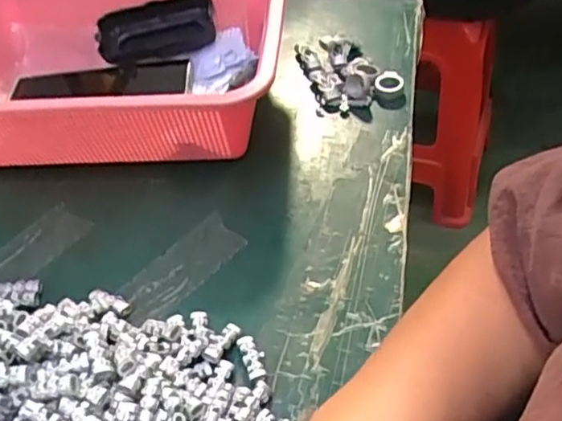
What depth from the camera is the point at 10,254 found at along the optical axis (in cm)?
45.3

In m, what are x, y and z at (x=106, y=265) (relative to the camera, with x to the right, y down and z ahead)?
(-0.127, 0.041, 0.443)

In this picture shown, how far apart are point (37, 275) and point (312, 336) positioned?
8.17 inches

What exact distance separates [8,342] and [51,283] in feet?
0.287

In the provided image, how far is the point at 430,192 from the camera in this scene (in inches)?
55.46

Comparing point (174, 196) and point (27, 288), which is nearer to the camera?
point (27, 288)

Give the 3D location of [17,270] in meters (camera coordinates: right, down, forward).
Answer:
(-0.191, 0.044, 0.444)

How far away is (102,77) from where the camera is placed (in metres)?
0.589

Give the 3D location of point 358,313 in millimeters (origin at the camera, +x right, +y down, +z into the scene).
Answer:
(50, 67, 388)

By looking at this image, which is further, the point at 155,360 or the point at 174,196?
the point at 174,196

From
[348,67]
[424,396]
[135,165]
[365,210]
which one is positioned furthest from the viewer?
[348,67]

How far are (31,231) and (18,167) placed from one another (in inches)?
2.95

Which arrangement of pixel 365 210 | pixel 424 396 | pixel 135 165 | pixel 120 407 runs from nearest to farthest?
pixel 424 396, pixel 120 407, pixel 365 210, pixel 135 165

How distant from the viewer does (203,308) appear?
0.400m

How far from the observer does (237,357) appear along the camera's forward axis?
0.367m

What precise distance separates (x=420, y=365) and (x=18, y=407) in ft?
0.732

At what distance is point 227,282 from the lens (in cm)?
41.7

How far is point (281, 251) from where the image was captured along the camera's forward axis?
1.433 ft

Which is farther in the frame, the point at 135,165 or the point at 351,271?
the point at 135,165

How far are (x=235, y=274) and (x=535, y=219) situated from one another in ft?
0.668

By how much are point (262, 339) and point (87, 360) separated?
0.105m

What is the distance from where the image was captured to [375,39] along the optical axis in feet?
2.117

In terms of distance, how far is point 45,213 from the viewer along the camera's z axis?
19.06 inches
